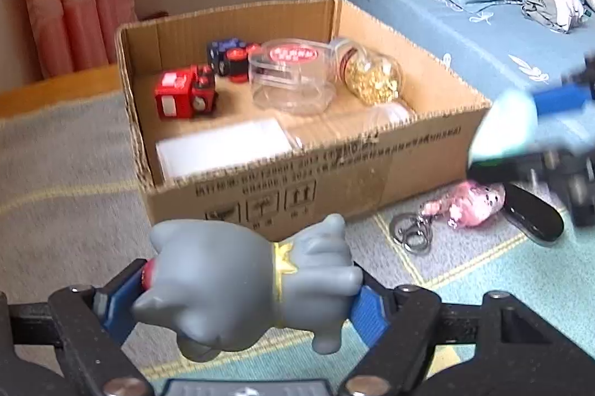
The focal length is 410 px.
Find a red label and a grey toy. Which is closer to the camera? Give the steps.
Red label: pixel (283, 53), depth: about 35.9 cm
Grey toy: pixel (218, 283), depth: about 11.8 cm
Depths: 11.8 < 35.9
Closer: grey toy
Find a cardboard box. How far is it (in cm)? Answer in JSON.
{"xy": [350, 168], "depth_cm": 24.8}
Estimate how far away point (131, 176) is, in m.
0.323
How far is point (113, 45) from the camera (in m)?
0.797
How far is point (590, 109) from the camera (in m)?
0.604
